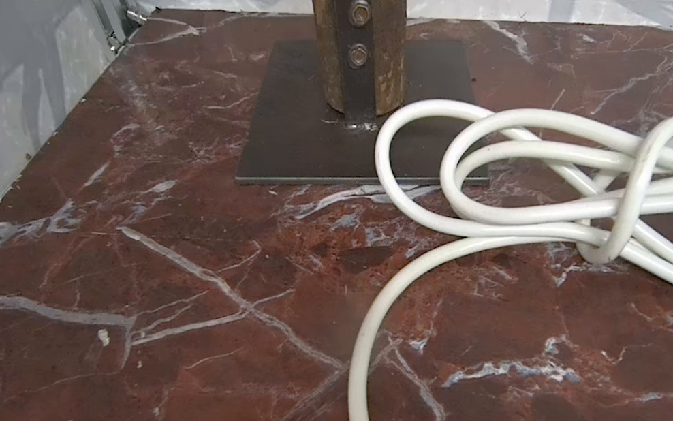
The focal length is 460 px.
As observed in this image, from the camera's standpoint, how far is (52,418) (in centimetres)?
18.1

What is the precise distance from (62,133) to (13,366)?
157 mm

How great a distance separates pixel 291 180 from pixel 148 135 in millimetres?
103

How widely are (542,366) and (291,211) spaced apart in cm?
14.2

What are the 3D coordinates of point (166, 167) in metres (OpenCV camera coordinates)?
(-0.098, -0.021, 0.279)

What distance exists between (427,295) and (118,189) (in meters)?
0.182

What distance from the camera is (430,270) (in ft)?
0.705

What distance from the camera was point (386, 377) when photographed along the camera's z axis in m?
0.181

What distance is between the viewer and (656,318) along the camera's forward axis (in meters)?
0.188

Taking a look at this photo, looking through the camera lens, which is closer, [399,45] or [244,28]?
[399,45]

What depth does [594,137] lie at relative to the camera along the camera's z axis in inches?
7.55

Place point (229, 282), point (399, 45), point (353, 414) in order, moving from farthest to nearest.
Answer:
point (399, 45) → point (229, 282) → point (353, 414)

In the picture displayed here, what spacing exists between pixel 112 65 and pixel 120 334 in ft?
0.746

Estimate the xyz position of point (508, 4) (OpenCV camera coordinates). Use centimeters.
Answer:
(14.8, -16.2, 40.0)

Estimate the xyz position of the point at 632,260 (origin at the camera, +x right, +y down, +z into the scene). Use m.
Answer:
(0.134, 0.021, 0.196)

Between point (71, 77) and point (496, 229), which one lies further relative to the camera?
point (71, 77)

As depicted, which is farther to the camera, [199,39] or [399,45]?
[199,39]

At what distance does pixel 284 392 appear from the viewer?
0.180 meters

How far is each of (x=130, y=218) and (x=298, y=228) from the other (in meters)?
0.091

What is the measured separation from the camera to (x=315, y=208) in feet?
0.814

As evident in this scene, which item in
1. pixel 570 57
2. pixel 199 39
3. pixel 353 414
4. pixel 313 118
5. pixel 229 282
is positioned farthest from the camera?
pixel 199 39

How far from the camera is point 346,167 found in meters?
0.262

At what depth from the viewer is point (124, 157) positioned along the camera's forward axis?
0.944 ft
